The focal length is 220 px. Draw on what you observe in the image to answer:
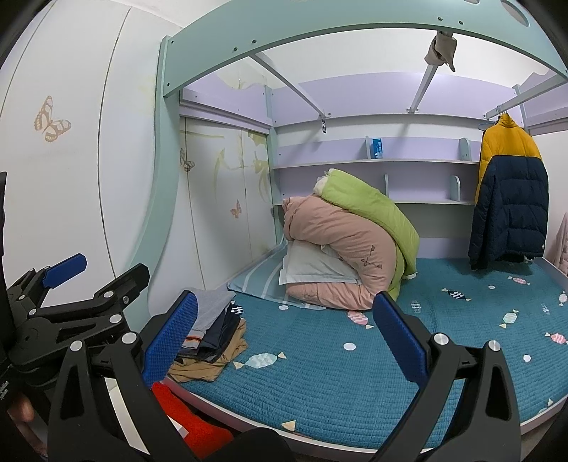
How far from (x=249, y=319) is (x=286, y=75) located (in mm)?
948

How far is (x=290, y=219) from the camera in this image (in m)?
0.954

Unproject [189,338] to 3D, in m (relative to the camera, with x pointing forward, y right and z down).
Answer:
(0.510, -0.259, 0.294)

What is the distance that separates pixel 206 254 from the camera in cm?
91.2

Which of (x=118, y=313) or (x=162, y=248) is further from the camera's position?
(x=162, y=248)

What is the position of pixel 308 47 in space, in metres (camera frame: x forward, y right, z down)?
(1.123, 0.177, -1.303)

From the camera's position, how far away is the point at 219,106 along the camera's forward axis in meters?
0.846

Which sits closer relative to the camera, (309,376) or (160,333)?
(160,333)

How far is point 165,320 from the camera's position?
8.4cm

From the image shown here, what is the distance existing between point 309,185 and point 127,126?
1.090 meters

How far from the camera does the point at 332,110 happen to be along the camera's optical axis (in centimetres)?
118.7

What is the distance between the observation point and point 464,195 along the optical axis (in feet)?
3.073

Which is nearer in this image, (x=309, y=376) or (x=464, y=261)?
(x=309, y=376)

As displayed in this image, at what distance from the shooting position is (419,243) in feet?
3.077

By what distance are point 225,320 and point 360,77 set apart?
147.6cm

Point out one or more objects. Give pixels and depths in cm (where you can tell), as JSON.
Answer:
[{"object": "teal quilted bed", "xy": [355, 372], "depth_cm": 50.7}, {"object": "red cloth", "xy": [185, 423]}]

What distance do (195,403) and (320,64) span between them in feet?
6.106

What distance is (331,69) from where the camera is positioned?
1122 millimetres
